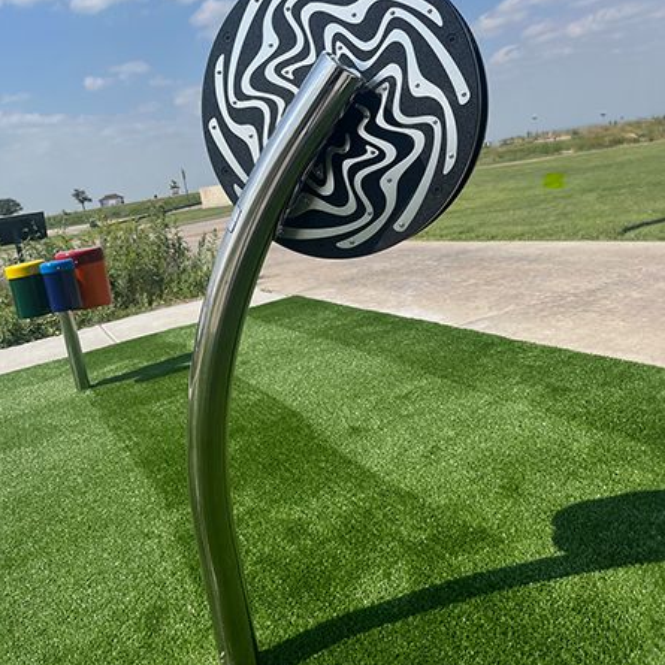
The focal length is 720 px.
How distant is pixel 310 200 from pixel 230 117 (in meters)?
0.42

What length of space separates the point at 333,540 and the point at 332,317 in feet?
15.5

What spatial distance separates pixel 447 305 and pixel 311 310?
1684 millimetres

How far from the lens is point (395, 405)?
5.05m

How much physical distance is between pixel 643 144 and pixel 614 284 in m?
38.1

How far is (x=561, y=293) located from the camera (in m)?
7.62

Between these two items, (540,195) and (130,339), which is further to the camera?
(540,195)

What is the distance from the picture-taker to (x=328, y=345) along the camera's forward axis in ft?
22.5

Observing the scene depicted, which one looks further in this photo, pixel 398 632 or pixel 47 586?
pixel 47 586

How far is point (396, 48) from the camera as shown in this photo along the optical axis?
2043mm

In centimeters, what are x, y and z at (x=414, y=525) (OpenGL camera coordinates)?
(39, -92, -349)

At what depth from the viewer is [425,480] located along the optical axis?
12.8 ft

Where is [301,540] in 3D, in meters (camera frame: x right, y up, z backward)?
(-0.15, -1.00, -3.51)

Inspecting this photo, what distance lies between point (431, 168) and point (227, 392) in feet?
3.01

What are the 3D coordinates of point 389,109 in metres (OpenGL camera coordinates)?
(0.17, 0.66, -2.10)

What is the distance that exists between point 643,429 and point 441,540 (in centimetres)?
157

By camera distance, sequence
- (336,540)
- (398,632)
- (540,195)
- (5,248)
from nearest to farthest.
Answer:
1. (398,632)
2. (336,540)
3. (5,248)
4. (540,195)

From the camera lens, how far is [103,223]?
11891mm

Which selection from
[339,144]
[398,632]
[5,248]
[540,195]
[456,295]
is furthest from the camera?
[540,195]

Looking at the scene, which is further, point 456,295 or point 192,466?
point 456,295

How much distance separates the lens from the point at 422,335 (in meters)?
6.72

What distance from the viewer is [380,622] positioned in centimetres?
281

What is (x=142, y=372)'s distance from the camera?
23.1 feet
